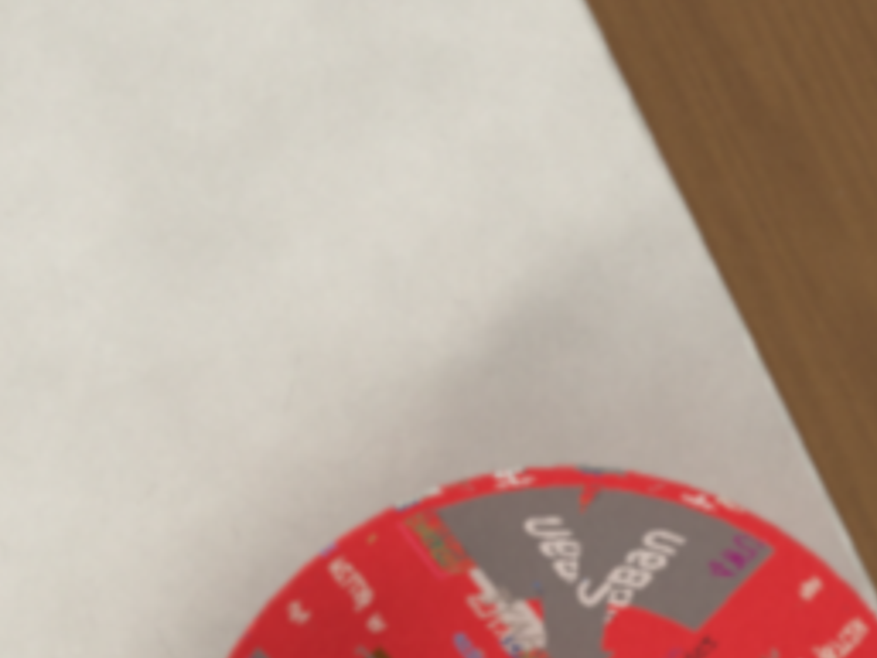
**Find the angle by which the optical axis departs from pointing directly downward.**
13 degrees.

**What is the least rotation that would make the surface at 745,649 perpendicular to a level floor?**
37 degrees.

